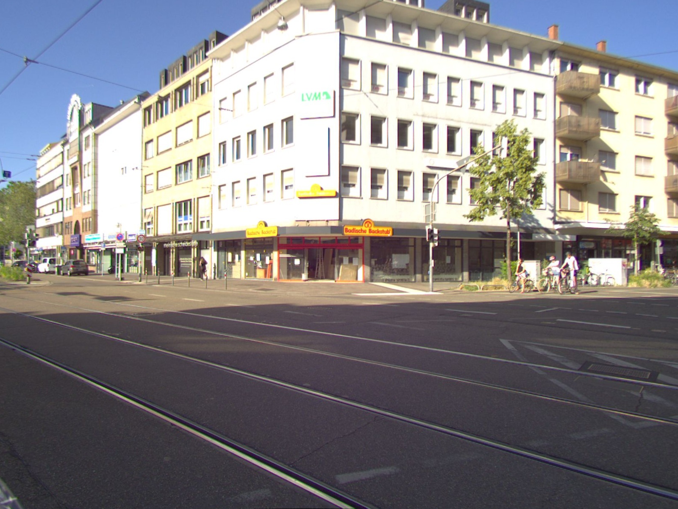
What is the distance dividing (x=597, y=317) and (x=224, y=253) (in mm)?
23612

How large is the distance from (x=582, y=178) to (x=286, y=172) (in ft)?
67.7

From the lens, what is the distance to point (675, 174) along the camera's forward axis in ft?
120

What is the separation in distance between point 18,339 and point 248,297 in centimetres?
1029

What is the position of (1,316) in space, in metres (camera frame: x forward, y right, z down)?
(10.39, -8.77, 1.57)

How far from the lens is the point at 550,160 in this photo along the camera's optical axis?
30835 millimetres

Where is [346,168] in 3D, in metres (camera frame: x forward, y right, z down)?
(24.72, 0.42, -4.89)

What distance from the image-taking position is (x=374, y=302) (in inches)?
626

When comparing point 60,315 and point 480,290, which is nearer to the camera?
point 60,315

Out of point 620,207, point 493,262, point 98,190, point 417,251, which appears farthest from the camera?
point 98,190

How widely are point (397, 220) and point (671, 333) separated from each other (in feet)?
56.1

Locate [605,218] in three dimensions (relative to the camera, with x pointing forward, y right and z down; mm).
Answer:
(29226, 17524, -2290)

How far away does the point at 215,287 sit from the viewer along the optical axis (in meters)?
24.0

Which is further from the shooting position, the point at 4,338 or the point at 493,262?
the point at 493,262

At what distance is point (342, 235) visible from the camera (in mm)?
22424

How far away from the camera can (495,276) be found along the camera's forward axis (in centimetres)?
2864

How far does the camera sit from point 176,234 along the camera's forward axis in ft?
116

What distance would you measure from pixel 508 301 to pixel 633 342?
8.50 meters

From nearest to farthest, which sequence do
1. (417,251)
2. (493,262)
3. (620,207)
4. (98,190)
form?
(417,251), (493,262), (620,207), (98,190)

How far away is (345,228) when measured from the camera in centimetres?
2245

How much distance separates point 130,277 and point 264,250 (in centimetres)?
1856

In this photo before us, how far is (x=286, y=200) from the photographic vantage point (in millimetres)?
25131

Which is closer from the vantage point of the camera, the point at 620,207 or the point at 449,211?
the point at 449,211
